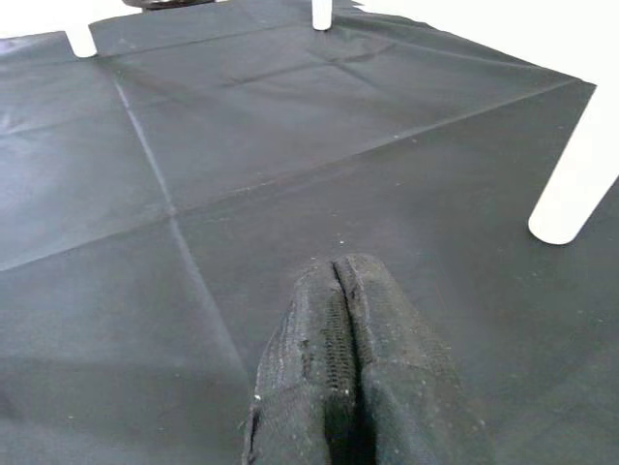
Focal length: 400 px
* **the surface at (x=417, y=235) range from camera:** 35.0 cm
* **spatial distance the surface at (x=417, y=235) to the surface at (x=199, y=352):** 20.5 cm
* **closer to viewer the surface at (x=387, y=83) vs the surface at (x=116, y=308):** the surface at (x=116, y=308)
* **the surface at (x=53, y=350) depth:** 26.6 cm
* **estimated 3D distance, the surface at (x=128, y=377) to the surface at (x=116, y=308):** 6.1 cm
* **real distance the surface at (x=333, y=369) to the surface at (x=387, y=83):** 59.7 cm
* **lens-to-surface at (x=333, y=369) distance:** 6.3 cm
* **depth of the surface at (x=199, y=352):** 26.5 cm
